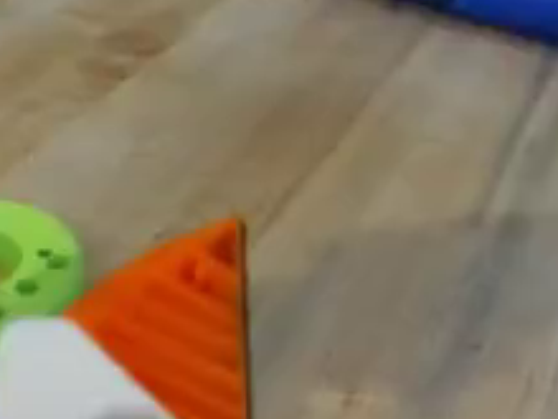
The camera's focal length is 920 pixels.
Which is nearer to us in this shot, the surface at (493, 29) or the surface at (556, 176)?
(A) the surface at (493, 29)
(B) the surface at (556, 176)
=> (B)
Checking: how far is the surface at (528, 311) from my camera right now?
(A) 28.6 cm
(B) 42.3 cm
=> (B)
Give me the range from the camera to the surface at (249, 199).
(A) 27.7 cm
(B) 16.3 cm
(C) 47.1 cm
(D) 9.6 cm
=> (C)
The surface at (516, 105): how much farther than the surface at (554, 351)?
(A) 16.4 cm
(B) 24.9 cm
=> (A)
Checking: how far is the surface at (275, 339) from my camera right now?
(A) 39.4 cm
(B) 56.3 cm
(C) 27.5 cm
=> (A)
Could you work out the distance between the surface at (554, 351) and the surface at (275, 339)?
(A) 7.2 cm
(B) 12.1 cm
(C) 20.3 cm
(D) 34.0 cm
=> (B)
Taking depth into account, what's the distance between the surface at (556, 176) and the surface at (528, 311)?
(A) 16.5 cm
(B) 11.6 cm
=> (B)
